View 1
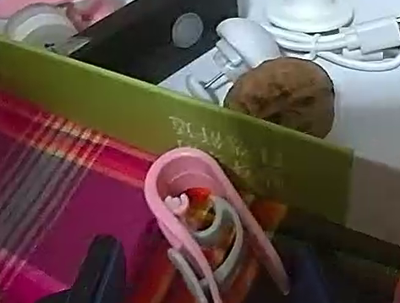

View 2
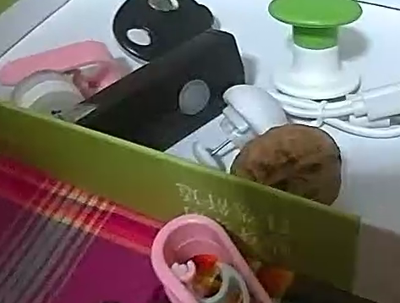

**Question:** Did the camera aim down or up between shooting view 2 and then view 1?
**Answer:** down

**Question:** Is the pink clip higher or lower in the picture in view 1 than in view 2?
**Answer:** higher

